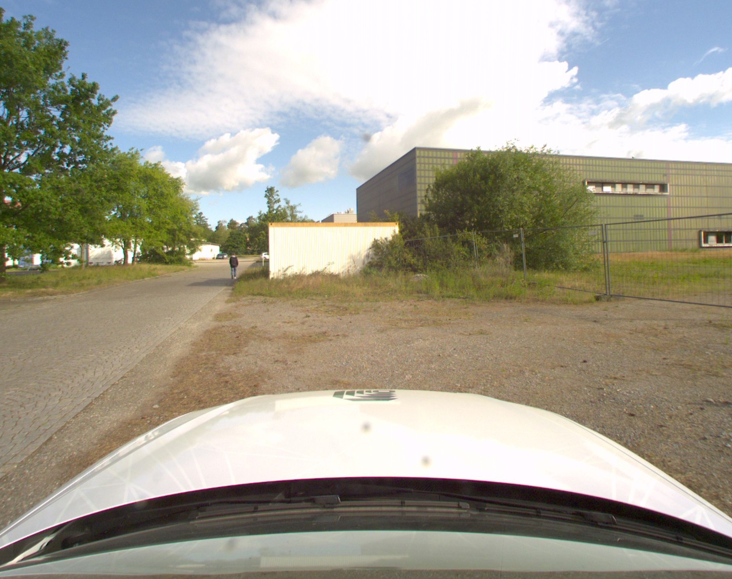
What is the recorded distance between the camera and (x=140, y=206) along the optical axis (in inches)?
1192

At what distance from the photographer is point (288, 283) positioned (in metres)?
14.2

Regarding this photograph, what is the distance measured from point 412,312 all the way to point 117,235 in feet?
94.2

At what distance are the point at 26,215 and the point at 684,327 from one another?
827 inches

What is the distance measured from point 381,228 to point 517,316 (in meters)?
10.7

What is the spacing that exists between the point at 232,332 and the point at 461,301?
20.1ft

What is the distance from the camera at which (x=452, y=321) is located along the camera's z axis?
7863 mm

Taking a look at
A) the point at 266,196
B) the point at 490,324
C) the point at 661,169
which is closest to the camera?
the point at 490,324

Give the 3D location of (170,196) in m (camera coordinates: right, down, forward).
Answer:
(-17.39, -8.21, 32.83)

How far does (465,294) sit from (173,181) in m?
31.2

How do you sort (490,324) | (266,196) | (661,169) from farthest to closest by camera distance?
(266,196)
(661,169)
(490,324)

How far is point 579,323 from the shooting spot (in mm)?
7302

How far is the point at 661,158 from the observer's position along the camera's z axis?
39.5m

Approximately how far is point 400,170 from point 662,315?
104 ft

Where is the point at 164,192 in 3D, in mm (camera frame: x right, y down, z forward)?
(-17280, -8186, 31661)

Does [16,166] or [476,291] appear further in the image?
[16,166]

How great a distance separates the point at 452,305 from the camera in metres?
10.0

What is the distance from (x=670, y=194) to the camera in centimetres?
4034

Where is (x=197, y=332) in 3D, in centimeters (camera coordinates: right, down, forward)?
(-323, 79, 736)

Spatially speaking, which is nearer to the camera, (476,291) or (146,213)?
(476,291)

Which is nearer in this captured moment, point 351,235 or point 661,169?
point 351,235

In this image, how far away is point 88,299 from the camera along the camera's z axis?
45.5ft

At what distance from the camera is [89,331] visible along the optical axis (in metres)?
7.59
